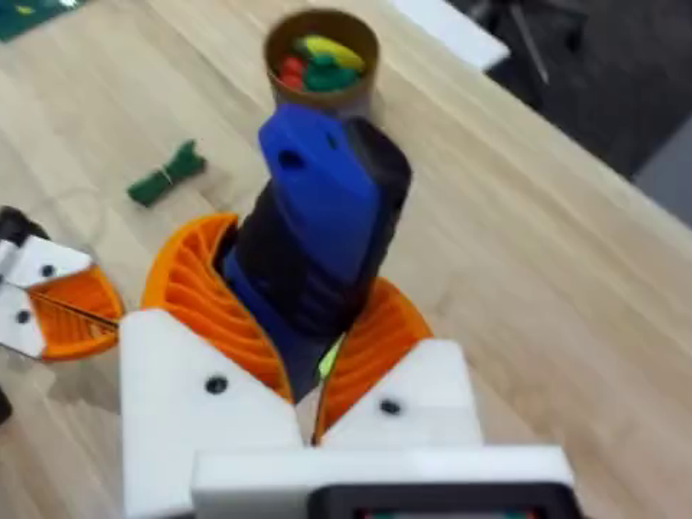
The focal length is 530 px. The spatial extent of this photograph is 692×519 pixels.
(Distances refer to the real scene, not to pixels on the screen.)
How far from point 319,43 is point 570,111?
5.166ft

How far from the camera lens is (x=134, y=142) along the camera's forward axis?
2.304ft

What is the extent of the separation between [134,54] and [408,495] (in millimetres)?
842

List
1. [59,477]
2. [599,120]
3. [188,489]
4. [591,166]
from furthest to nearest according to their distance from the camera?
1. [599,120]
2. [591,166]
3. [59,477]
4. [188,489]

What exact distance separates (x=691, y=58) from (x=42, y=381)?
2493 millimetres

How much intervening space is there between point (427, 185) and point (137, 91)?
43.9cm

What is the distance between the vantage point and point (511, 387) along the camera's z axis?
0.570 meters

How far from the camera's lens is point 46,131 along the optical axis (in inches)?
27.61

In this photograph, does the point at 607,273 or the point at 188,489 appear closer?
the point at 188,489

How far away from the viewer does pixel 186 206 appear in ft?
2.152

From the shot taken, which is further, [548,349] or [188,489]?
[548,349]

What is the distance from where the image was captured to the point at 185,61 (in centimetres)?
78.6

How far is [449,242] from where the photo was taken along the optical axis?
0.655 meters

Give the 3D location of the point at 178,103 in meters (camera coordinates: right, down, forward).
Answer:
(-0.242, -0.226, 0.743)

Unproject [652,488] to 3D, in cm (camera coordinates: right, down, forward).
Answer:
(29.4, 22.0, 52.9)

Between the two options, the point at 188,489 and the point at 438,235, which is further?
the point at 438,235

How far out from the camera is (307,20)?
68.6 cm

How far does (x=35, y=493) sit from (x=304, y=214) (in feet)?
1.598

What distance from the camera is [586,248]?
66.4cm

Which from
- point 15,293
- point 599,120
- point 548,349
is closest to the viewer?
point 15,293

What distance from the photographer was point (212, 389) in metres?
0.138

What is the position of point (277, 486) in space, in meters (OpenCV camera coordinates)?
(-0.014, 0.046, 0.108)

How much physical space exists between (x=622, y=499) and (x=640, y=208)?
363mm
